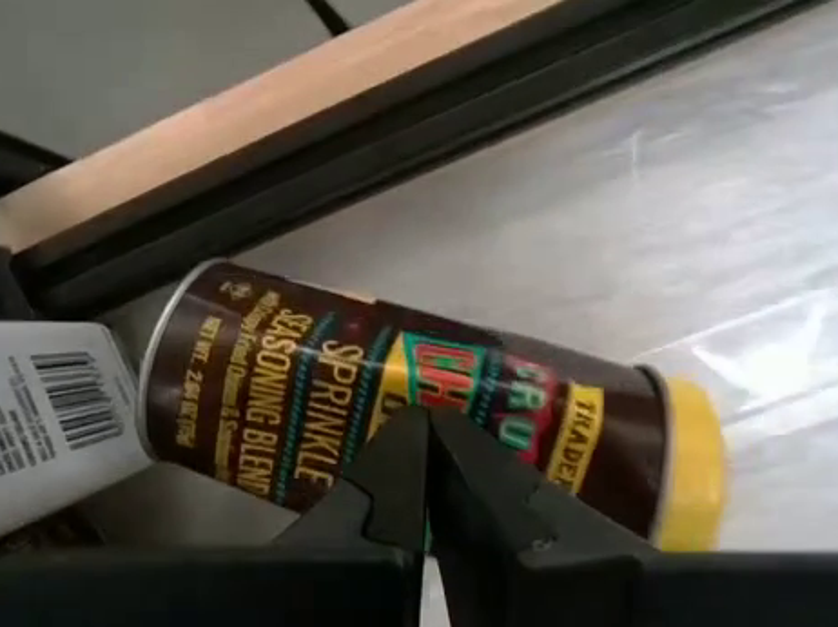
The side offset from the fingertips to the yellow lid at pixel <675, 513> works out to 4 centimetres to the right.
